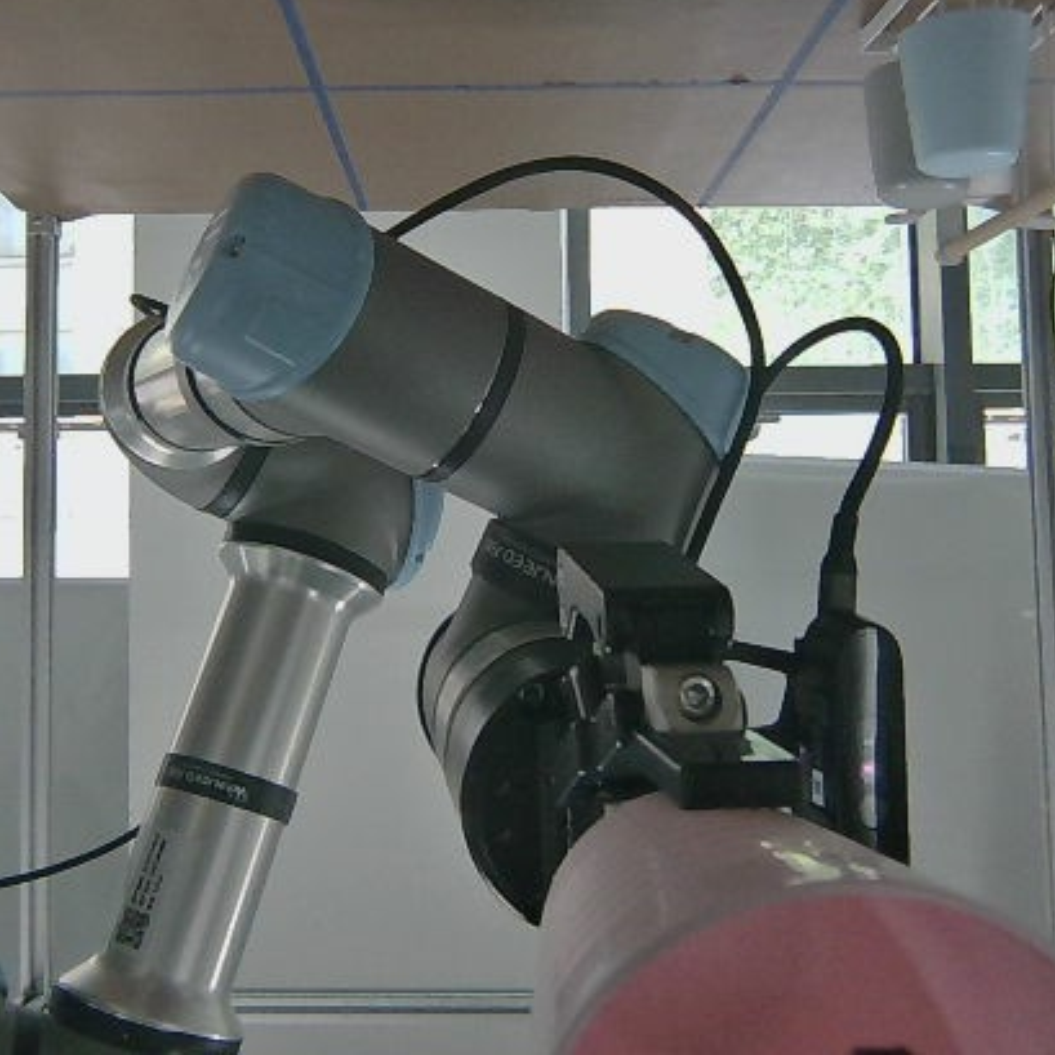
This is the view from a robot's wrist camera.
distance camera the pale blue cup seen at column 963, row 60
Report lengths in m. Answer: approx. 0.702 metres
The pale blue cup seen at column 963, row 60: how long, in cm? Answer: approx. 9.5 centimetres
